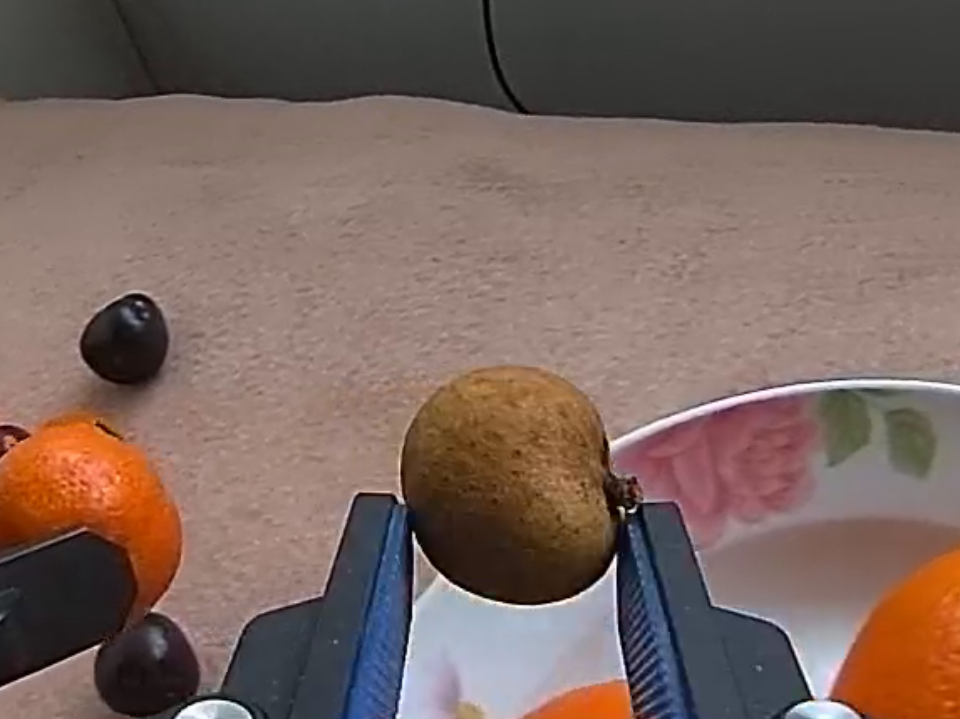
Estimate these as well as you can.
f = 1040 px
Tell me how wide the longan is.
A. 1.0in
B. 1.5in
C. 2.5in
A
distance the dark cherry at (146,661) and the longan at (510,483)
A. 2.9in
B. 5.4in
B
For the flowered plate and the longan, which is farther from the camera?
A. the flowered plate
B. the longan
A
